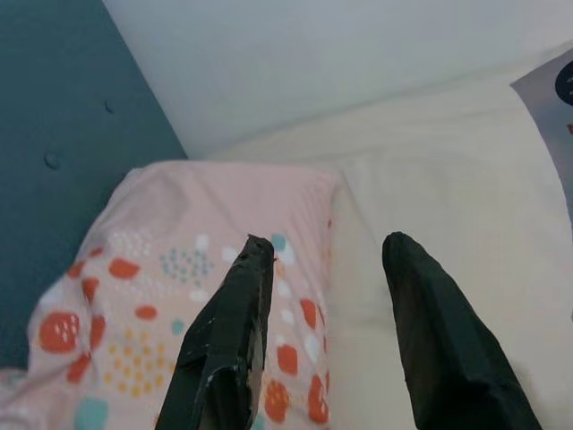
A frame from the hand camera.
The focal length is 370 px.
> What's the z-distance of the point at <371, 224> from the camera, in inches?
Its depth is about 23.7 in.
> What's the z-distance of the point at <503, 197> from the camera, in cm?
It's roughly 55.2 cm from the lens.
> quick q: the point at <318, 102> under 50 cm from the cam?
No
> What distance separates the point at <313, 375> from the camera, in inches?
That's 14.8 in.
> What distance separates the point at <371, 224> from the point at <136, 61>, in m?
I'd say 0.652 m.
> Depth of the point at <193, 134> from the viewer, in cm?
Maybe 94.2 cm.
